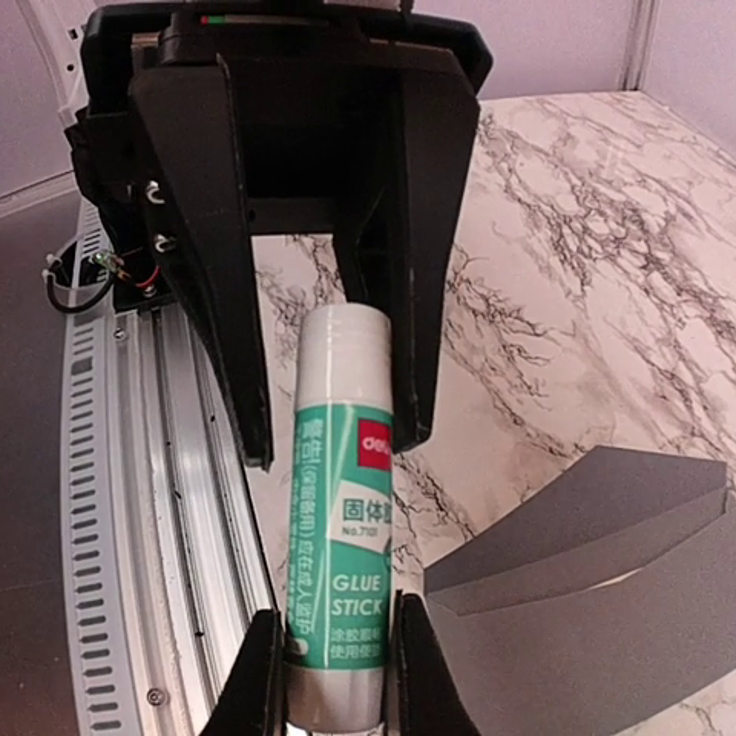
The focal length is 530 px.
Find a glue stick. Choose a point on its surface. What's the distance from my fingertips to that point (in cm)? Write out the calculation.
Where the fingertips would meet: pixel (319, 632), depth ≈ 9.4 cm
Glue stick: pixel (338, 606), depth ≈ 8.1 cm
Ahead = object depth - fingertip depth = 8.1 - 9.4 = -1.3 cm
Right of the fingertips ≈ 0.3 cm
Down from the fingertips ≈ -1.2 cm
Distance = sqrt(ahead^2 + right^2 + down^2) = sqrt((-1.3)^2 + 0.3^2 + (-1.2)^2) = 1.8 cm
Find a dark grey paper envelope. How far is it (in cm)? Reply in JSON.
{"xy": [549, 652], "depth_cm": 23.1}
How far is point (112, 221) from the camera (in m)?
0.443
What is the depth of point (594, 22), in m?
0.623
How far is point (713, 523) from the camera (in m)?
0.255
